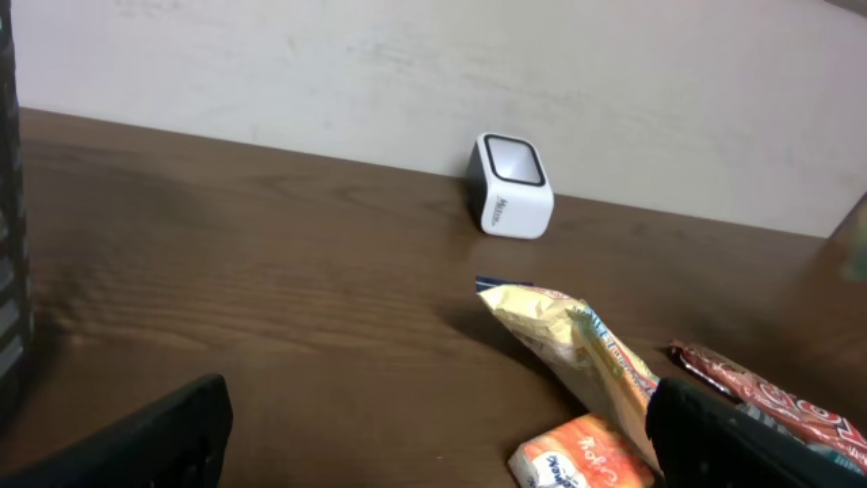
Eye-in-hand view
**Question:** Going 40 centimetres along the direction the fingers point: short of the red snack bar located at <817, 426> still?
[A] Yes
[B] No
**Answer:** B

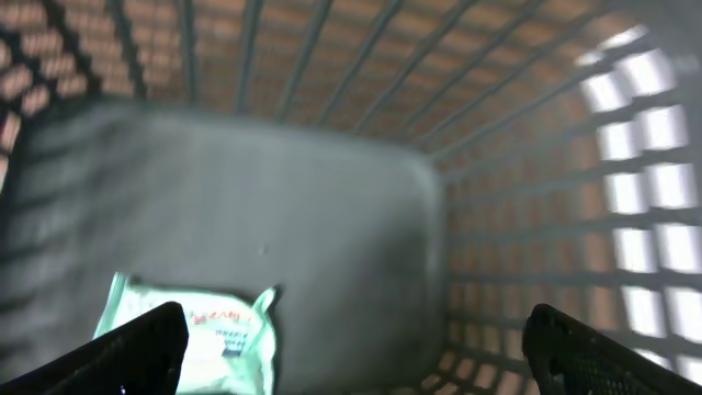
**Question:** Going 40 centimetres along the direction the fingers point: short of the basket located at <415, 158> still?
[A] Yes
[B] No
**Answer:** B

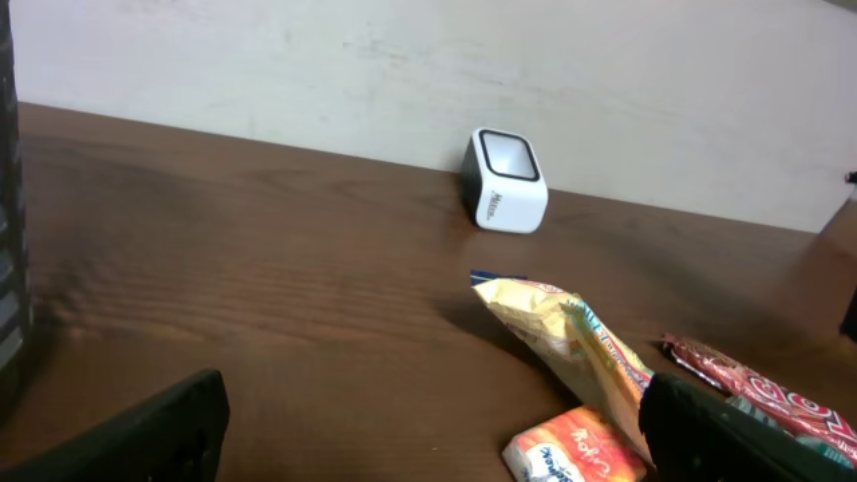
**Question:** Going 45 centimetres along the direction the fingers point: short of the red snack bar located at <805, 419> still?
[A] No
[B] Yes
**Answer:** A

